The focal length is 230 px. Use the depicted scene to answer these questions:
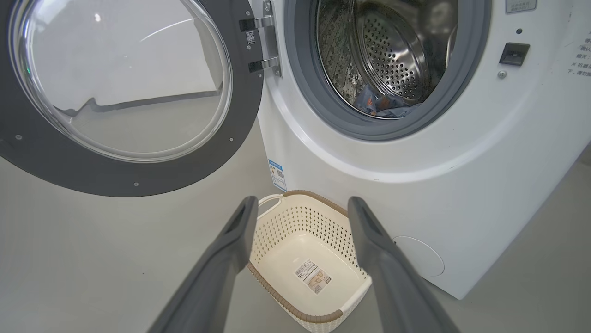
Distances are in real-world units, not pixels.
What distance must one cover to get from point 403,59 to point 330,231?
0.501 m

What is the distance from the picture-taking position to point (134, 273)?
1.906ft

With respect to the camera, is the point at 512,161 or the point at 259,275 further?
the point at 259,275

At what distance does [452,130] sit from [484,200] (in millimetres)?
104

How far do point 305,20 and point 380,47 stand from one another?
1.050ft

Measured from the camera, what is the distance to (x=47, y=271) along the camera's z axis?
0.569m

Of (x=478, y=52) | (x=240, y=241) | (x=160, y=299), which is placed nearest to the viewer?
(x=240, y=241)

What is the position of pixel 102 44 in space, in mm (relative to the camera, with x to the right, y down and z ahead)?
(-269, -170, 308)

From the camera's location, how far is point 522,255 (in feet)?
1.607

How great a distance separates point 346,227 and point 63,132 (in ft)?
1.739

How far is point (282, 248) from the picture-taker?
587mm

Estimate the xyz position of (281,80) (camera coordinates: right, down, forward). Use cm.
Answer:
(-2.5, -18.7, 50.1)

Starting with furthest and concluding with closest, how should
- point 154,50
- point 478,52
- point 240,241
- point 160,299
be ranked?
point 160,299
point 154,50
point 478,52
point 240,241

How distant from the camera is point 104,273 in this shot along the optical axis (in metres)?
0.589

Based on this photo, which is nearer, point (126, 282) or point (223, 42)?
point (223, 42)

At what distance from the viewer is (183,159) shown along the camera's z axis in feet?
1.527

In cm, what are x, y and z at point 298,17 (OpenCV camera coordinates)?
(0.9, -26.7, 40.6)

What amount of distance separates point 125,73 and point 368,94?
0.468m

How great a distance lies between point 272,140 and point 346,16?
0.395 m

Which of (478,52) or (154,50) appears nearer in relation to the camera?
(478,52)

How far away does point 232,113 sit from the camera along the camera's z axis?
0.471 metres

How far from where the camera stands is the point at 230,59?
0.418 meters

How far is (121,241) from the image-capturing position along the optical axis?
0.669m
